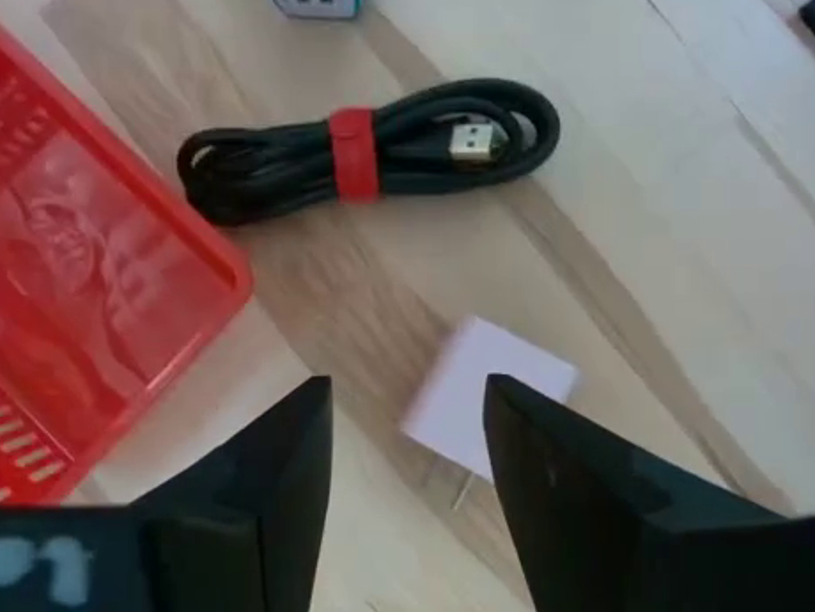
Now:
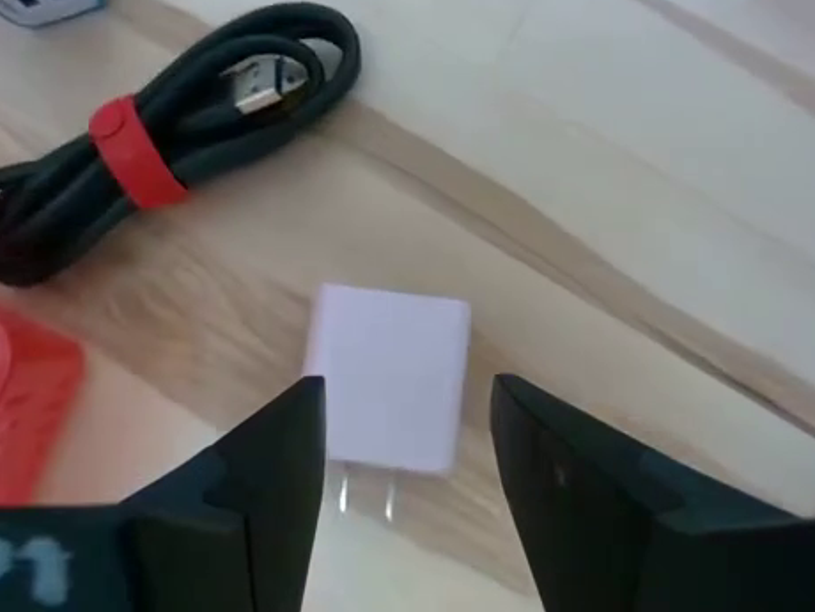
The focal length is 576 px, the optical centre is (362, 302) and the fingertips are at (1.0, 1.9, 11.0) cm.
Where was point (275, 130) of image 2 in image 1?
[468, 179]
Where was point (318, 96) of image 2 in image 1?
[514, 165]
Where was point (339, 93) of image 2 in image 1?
[530, 167]
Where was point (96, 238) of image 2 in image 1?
[291, 209]
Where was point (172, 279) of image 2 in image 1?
[332, 260]
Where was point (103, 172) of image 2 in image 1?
[326, 165]
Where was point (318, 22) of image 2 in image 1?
[530, 105]
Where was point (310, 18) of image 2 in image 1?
[528, 101]
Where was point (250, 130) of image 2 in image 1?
[448, 171]
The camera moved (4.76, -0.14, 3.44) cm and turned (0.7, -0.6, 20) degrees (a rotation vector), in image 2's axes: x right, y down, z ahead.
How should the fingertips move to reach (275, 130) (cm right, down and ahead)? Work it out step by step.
Match in image 1: (468, 179)
Lens distortion: small
With the camera's turn undone = (468, 179) rotated by (-0.7, 0.6, -20) degrees = (427, 156)
Shift in x = 427 - 275 = 152 px
Pixels from centre = 427 - 362 = 65 px
Depth = (focal length * move right - pixels from centre * move ahead) / shift = (576 * 4.76 - 65 * 3.44) / 152 = (2741.76 - 223.6) / 152 = 2518.16 / 152 = 16.6 cm
Right of the camera = (x - centre x) * depth / focal length = (275 - 362) * 16.6 / 576 = -2.5 cm
Down from the camera = (y - centre y) * depth / focal length = (130 - 302) * 16.6 / 576 = -5.0 cm
From the fingertips = (right, down, depth) - fingertips = (-2.5, -5.0, 16.6) - (1.0, 1.9, 11.0) = (-3.5, -6.9, 5.6) cm
Would the fingertips close on that exact spot? no
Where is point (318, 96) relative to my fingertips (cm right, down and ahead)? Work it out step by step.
Match in image 1: (514, 165)
Lens distortion: small
With the camera's turn undone = (514, 165) rotated by (-0.7, 0.6, -20) degrees = (465, 127)
Shift in x = 465 - 318 = 147 px
Pixels from centre = 465 - 362 = 103 px
Depth = (focal length * move right - pixels from centre * move ahead) / shift = (576 * 4.76 - 103 * 3.44) / 147 = (2741.76 - 354.32) / 147 = 2387.44 / 147 = 16.2 cm
Right of the camera = (x - centre x) * depth / focal length = (318 - 362) * 16.2 / 576 = -1.2 cm
Down from the camera = (y - centre y) * depth / focal length = (96 - 302) * 16.2 / 576 = -5.8 cm
From the fingertips = (right, down, depth) - fingertips = (-1.2, -5.8, 16.2) - (1.0, 1.9, 11.0) = (-2.2, -7.7, 5.2) cm
Would the fingertips close on that exact spot? no
